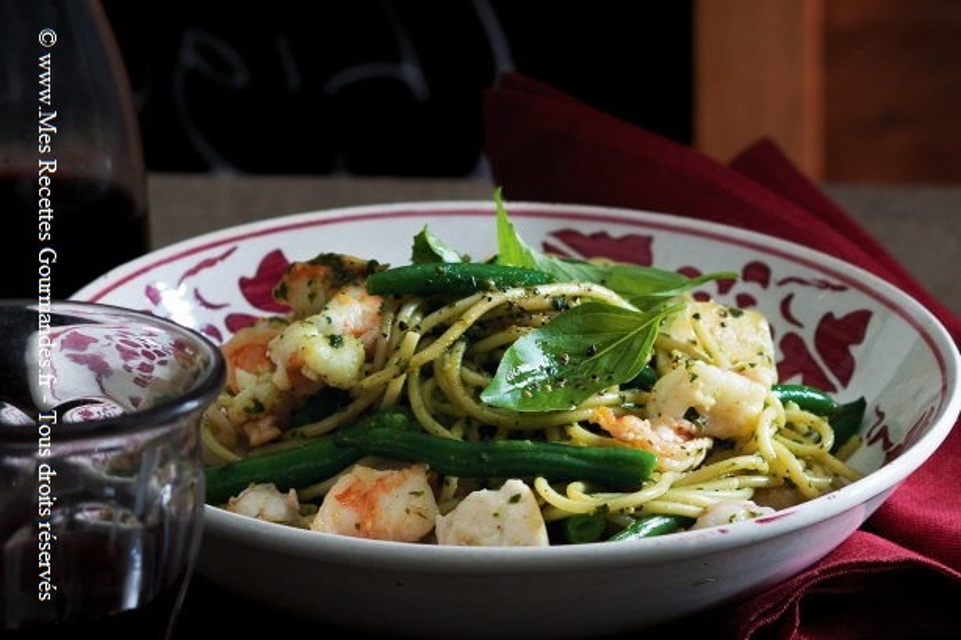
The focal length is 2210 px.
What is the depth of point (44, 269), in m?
0.671
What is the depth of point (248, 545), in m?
0.498
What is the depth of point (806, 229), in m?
0.727
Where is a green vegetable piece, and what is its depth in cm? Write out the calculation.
Location: (504, 456)
Endpoints: (335, 437), (651, 468)
Apparent size = sqrt((651 - 335)**2 + (468 - 437)**2) = 318 px
Physical size ~ 7.8 cm
Distance from the camera = focal length * physical size / apparent size = 2210 * 7.8 / 318 = 54.2 cm
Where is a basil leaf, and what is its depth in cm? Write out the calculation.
Location: (575, 357)
Endpoints: (482, 399), (680, 307)
Apparent size = sqrt((680 - 482)**2 + (399 - 307)**2) = 218 px
Physical size ~ 5.5 cm
Distance from the camera = focal length * physical size / apparent size = 2210 * 5.5 / 218 = 55.8 cm
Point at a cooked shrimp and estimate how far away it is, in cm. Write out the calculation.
Location: (379, 504)
Endpoints: (316, 512), (434, 499)
Apparent size = sqrt((434 - 316)**2 + (512 - 499)**2) = 119 px
Physical size ~ 2.8 cm
Distance from the camera = focal length * physical size / apparent size = 2210 * 2.8 / 119 = 52.0 cm
